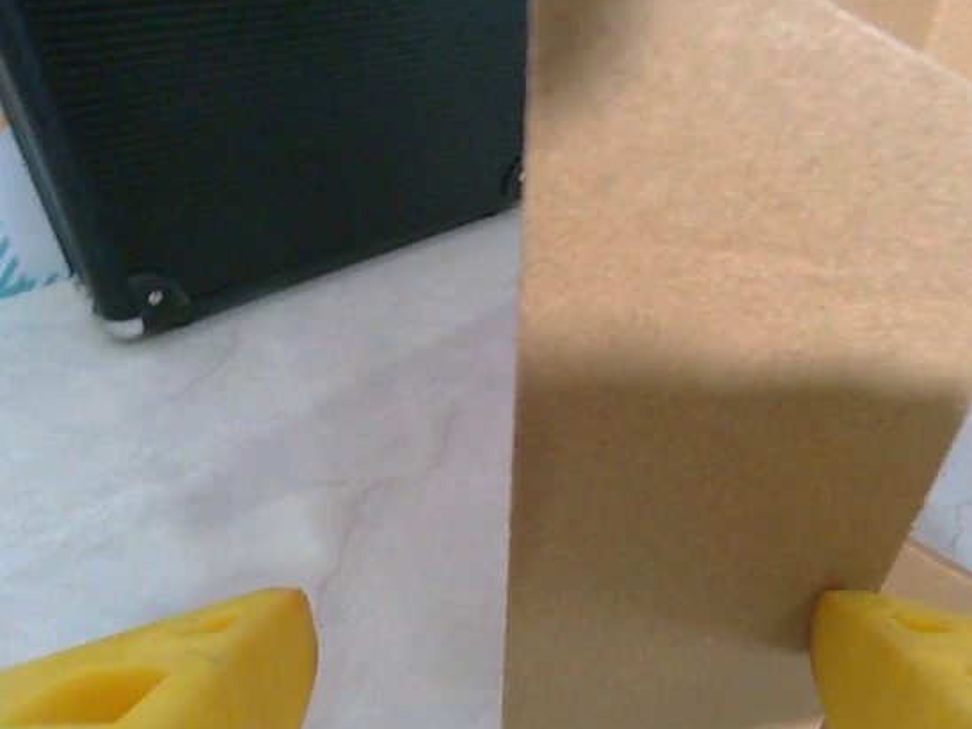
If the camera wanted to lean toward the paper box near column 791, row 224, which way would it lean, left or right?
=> Right.
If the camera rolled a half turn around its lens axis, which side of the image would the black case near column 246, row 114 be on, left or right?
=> Right.
